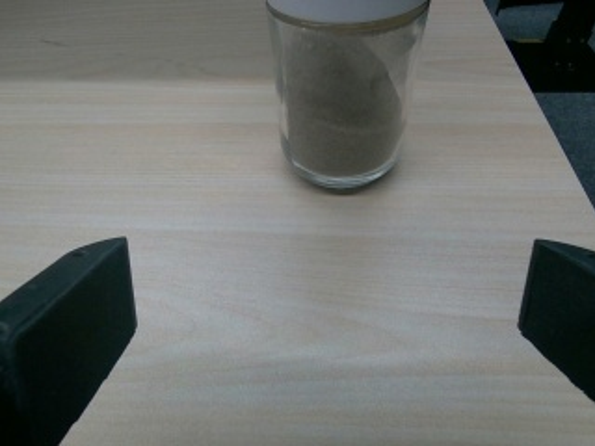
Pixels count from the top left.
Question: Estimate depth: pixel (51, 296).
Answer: 2.5 in

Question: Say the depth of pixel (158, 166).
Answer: 7.6 in

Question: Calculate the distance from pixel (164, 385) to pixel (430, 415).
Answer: 3.1 in

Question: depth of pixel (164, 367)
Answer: 5.0 in

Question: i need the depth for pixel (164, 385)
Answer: 4.9 in

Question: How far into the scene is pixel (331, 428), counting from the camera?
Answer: 4.5 in

